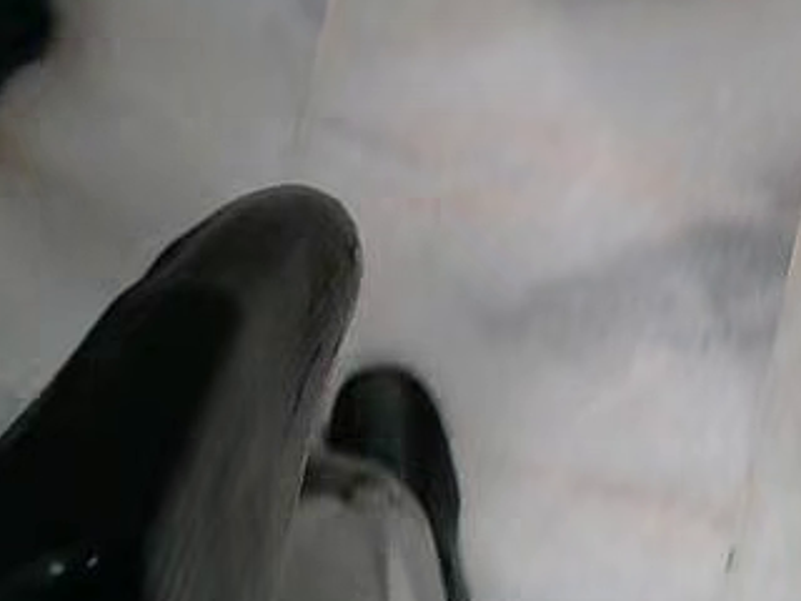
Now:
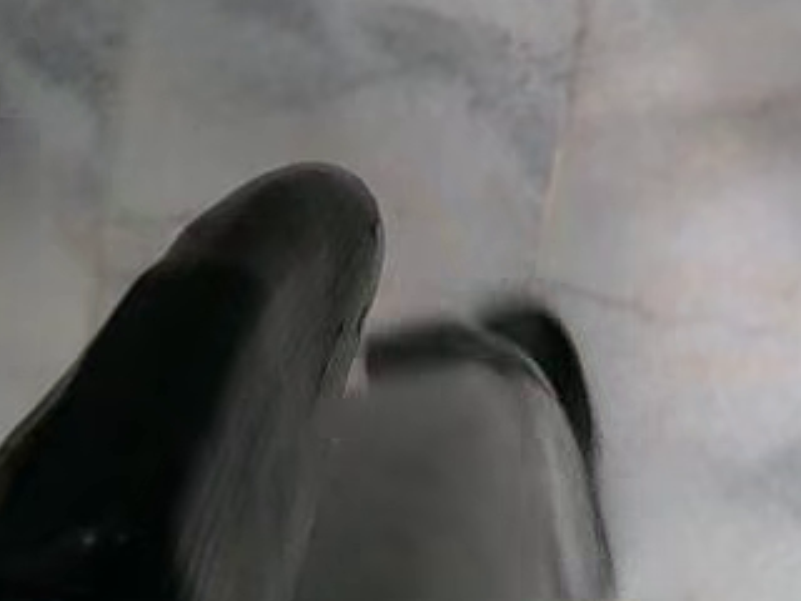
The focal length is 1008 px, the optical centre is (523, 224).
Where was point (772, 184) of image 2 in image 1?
[537, 32]
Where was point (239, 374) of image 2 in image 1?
on the gripper
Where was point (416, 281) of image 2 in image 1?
[186, 117]
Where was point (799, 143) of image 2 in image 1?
out of view
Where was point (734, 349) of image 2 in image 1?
[500, 191]
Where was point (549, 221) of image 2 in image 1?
[322, 61]
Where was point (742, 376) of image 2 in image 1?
[507, 218]
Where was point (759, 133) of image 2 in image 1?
out of view
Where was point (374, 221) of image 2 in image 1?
on the gripper
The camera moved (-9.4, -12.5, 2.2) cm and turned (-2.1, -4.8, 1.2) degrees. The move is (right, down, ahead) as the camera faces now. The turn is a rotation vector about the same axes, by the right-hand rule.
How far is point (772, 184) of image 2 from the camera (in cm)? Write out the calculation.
Match in image 1: (537, 32)
Lens distortion: small
Without the rotation = (537, 32) rotated by (2.1, 4.8, -1.2) degrees = (618, -9)
Parallax in y = -9 - 184 = -193 px
Pixels from centre = -9 - 224 = -233 px
Depth = (focal length * move down - pixels from centre * move ahead) / parallax = (1008 * (-12.5) - (-233) * 2.2) / (-193) = (-12600 - (-512.6)) / (-193) = -12087.4 / (-193) = 62.6 cm
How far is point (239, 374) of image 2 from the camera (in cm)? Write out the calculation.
Match in image 1: it moves with the camera, so can't triangulate
Depth ≈ 6.6 cm
